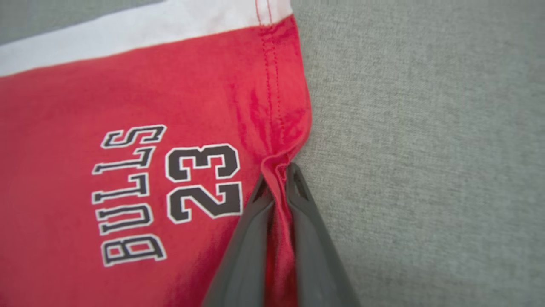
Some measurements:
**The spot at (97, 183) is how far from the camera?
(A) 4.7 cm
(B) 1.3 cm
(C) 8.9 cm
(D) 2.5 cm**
(C)

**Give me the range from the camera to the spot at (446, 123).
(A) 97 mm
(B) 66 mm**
(A)

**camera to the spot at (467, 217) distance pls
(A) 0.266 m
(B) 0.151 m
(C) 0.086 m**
(C)

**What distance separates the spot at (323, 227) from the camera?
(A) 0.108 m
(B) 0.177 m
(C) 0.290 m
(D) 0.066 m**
(D)

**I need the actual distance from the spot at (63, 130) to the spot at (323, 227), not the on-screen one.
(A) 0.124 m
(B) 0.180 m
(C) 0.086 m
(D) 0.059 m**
(A)

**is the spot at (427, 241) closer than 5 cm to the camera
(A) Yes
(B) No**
(B)

